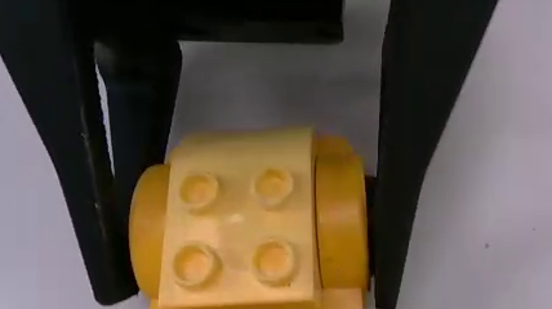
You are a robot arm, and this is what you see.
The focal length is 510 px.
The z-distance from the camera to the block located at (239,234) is 0.104 m.
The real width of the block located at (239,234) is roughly 0.031 m.
